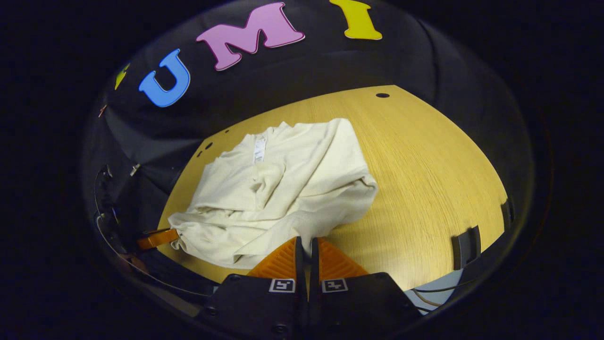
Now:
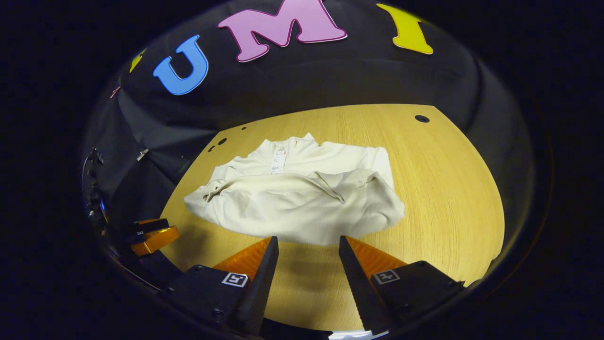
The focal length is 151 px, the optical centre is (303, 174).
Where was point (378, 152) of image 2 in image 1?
[340, 121]
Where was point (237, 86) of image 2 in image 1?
[217, 93]
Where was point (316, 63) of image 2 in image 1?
[281, 64]
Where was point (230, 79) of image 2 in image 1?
[210, 87]
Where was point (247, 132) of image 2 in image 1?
[230, 134]
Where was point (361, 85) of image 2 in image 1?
[324, 77]
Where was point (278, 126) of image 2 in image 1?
[256, 123]
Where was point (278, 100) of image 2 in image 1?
[253, 101]
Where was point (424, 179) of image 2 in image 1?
[389, 136]
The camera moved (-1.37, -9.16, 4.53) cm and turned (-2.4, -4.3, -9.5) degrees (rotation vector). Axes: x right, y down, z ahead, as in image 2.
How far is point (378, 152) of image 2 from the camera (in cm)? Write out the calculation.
In image 1: (340, 121)
Lens distortion: too large to triangulate
Depth ~ 31.8 cm
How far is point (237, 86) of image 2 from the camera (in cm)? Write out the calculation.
In image 1: (217, 93)
Lens distortion: too large to triangulate
Depth ~ 45.7 cm
